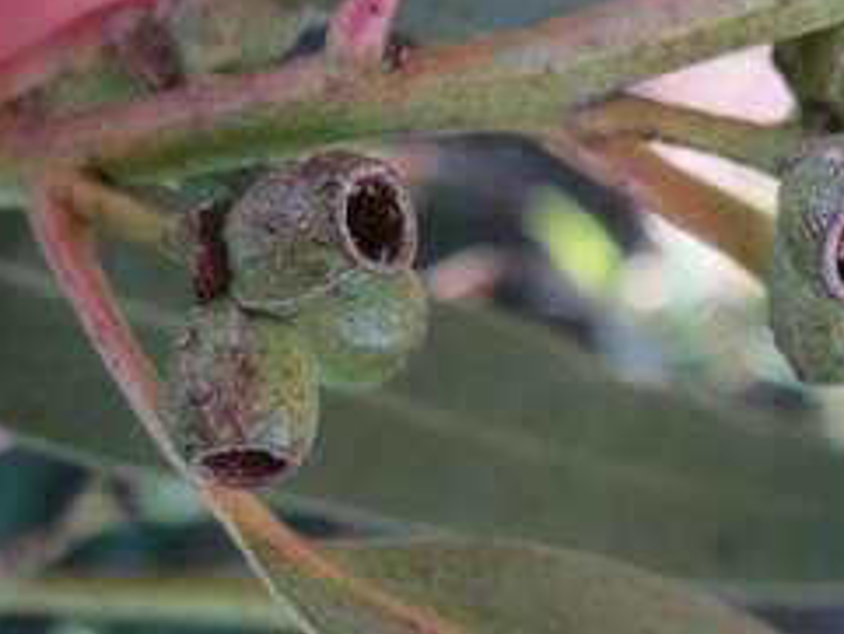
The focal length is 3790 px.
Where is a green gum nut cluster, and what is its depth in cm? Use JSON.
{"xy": [292, 313], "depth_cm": 14.9}
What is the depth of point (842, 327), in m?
0.150
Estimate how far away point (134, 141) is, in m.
0.152
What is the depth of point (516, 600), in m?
0.164
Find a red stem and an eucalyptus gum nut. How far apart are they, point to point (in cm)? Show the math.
Red stem: at (99, 306), depth ~ 15.2 cm
Eucalyptus gum nut: at (316, 229), depth ~ 14.4 cm
Gap across the image ~ 1.0 cm
Depth gap = 15.2 - 14.4 = 0.8 cm
Total distance = sqrt(gap across the image**2 + depth gap**2) = sqrt(1.0**2 + 0.8**2) = 1.3 cm
